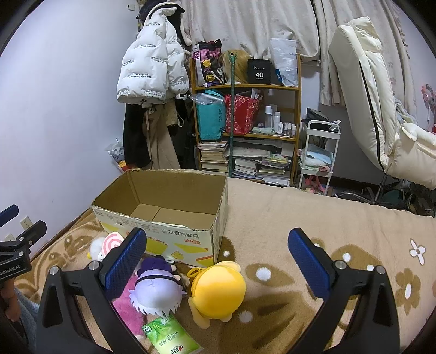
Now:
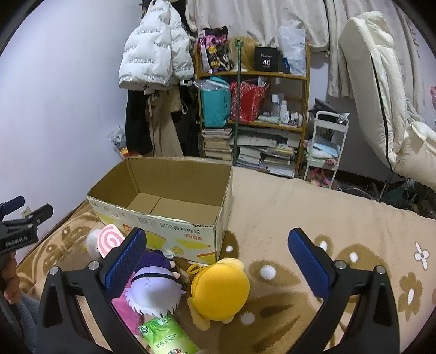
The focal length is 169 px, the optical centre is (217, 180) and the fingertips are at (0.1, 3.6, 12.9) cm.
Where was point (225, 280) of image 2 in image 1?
[223, 281]
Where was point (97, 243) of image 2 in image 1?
[102, 249]
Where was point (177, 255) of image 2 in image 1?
[177, 260]
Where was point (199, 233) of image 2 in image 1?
[198, 237]
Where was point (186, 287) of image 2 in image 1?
[186, 289]
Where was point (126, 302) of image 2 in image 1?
[130, 304]
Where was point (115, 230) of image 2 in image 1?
[119, 237]
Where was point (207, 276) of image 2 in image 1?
[206, 277]
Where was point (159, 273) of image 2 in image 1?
[161, 275]
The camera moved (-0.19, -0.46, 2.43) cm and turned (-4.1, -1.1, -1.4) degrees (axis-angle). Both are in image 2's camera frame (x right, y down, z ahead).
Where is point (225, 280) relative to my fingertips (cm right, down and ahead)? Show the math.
In image 1: (223, 281)
Lens distortion: noticeable, but triangulation still works here
With the camera's turn undone = (223, 281) rotated by (4.1, 1.1, 1.4) degrees = (224, 265)
Shift in y = 265 - 280 = -15 px
Pixels from centre = 265 - 180 = 85 px
Depth = (focal length * move down - pixels from centre * move ahead) / shift = (169 * (-0.46) - 85 * 2.43) / (-15) = (-77.74 - 206.55) / (-15) = -284.29 / (-15) = 19.0 cm
Right of the camera: about 1.0 cm
Down from the camera: about 12.9 cm
From the fingertips = (right, down, depth) - fingertips = (1.0, 12.9, 19.0) - (0.1, 3.6, 12.9) = (0.9, 9.3, 6.1) cm
Would the fingertips close on that exact spot? no
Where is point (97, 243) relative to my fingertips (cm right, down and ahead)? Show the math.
In image 1: (102, 249)
Lens distortion: noticeable, but triangulation still works here
With the camera's turn undone = (102, 249) rotated by (4.1, 1.1, 1.4) degrees = (108, 232)
Shift in x = 108 - 97 = 11 px
Pixels from centre = 108 - 217 = -109 px
Depth = (focal length * move right - pixels from centre * move ahead) / shift = (169 * (-0.19) - (-109) * 2.43) / 11 = (-32.11 - (-264.87)) / 11 = 232.76 / 11 = 21.2 cm
Right of the camera: about -19.8 cm
Down from the camera: about 10.3 cm
From the fingertips = (right, down, depth) - fingertips = (-19.8, 10.3, 21.2) - (0.1, 3.6, 12.9) = (-19.9, 6.7, 8.3) cm
Would the fingertips close on that exact spot? no
